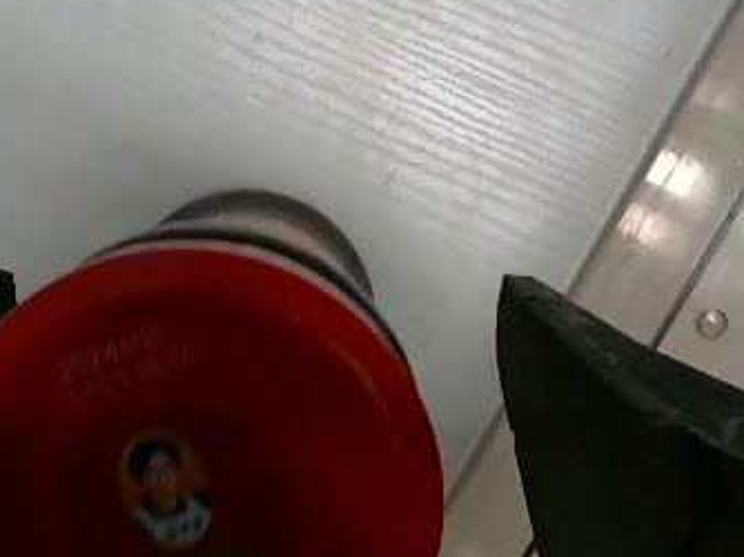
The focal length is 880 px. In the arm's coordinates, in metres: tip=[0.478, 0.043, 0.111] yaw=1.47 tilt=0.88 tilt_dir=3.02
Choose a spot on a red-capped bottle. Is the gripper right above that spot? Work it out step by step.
Red-capped bottle: at (190, 509)
Where the gripper would land: (252, 291)
Gap right in the picture ~ -0.006 m
Gap up in the picture ~ -0.020 m
Picture right, in the arm's axes = (cos(yaw), sin(yaw)) = (cos(1.47), sin(1.47)) = (0.101, 0.995)
Picture up, in the arm's axes = (-sin(yaw), cos(yaw)) = (-0.995, 0.101)
Move = gap right * picture right + gap up * picture up = -0.006 * (0.101, 0.995) + (-0.020) * (-0.995, 0.101) = (0.019, -0.008) m
Goal = tip + move = (0.478, 0.043) + (0.019, -0.008) = (0.497, 0.035) m
Distance to move = sqrt(0.019**2 + (-0.008)**2) = 0.021 m
Lined up (within 0.02 m)? 0.021 >= 0.02, so no
